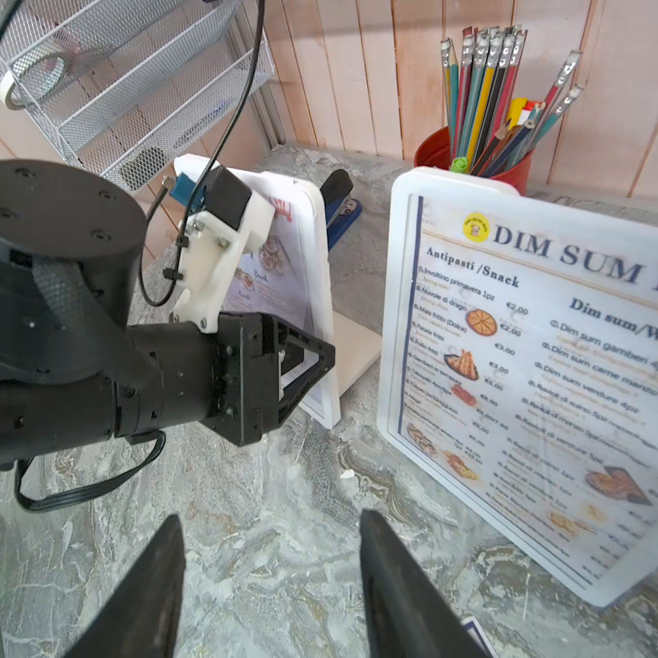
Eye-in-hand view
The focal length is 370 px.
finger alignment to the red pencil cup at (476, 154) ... Right: 180 millimetres; up: 68 millimetres.
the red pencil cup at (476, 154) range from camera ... 334 millimetres.
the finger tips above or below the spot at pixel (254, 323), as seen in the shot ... Below.
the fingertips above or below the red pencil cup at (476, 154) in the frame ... Below.
